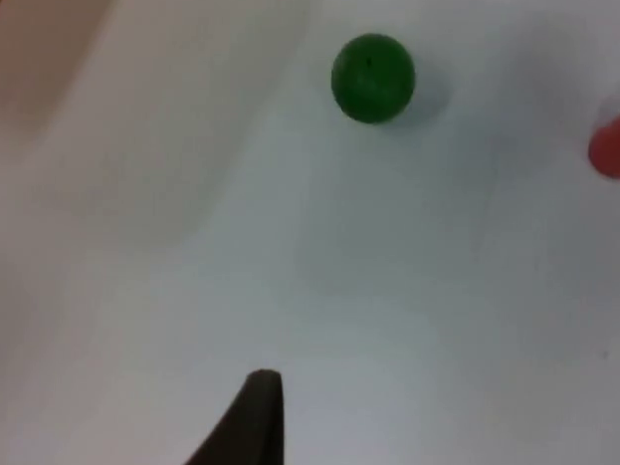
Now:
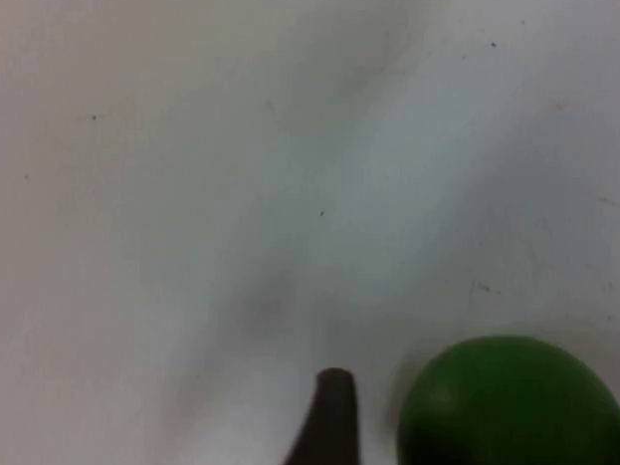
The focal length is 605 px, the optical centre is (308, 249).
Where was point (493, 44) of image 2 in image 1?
out of view
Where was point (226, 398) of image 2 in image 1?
[269, 91]
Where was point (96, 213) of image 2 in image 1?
[210, 16]
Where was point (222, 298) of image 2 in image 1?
[265, 49]
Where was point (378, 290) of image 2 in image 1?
[333, 41]
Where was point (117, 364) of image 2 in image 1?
[222, 79]
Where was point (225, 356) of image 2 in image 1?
[268, 73]
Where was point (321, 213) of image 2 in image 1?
[308, 11]
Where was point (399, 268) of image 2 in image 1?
[341, 31]
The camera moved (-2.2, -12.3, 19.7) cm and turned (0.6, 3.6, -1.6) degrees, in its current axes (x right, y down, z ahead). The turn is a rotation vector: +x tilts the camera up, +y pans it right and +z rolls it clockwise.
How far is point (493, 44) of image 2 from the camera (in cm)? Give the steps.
In image 1: out of view, so can't triangulate
Depth ~ 15.4 cm
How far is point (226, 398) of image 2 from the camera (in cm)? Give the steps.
In image 1: (269, 91)
Lens distortion: small
With the camera's turn undone = (269, 91) rotated by (-0.6, -3.6, 1.6) degrees = (235, 95)
Disparity in y = 95 - 398 = -303 px
Pixels from centre = 95 - 249 = -154 px
Depth = (focal length * move down - pixels from centre * move ahead) / disparity = (605 * (-12.3) - (-154) * 19.7) / (-303) = (-7441.5 - (-3033.8)) / (-303) = -4407.7 / (-303) = 14.5 cm
